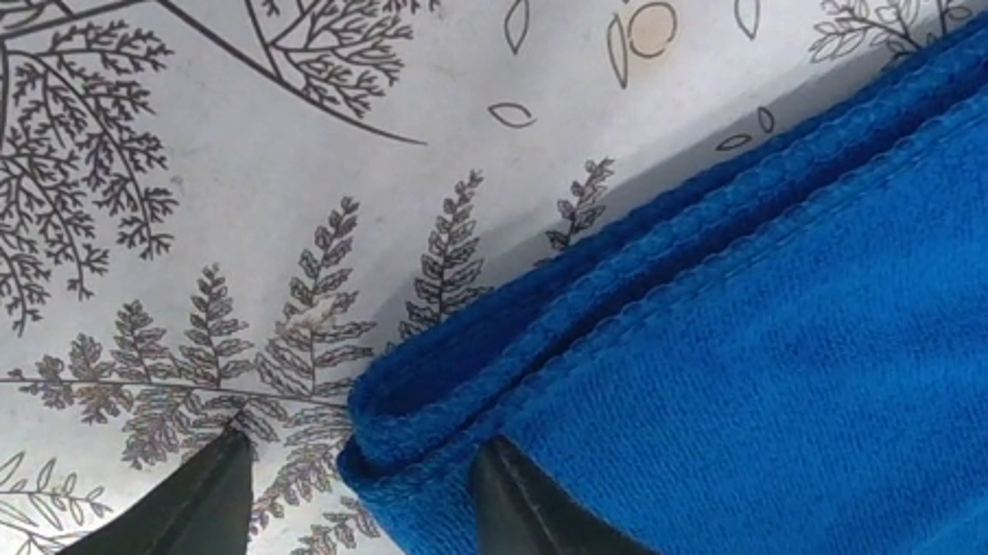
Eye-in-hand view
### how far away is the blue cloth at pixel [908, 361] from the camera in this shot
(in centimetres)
15.8cm

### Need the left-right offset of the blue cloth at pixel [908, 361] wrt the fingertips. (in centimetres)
9.3cm to the right

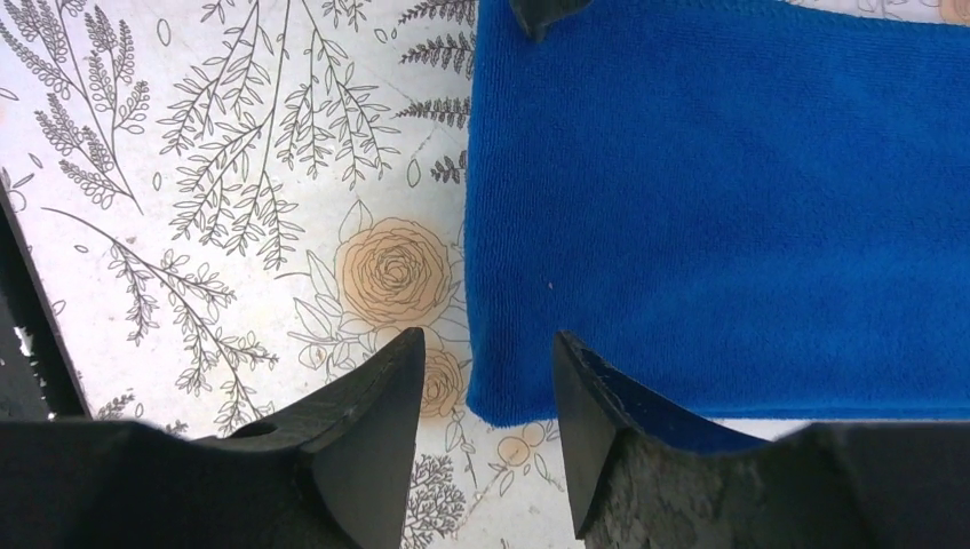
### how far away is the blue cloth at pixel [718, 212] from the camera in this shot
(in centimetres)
17.3cm

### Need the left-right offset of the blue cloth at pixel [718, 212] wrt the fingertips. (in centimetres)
8.1cm to the right

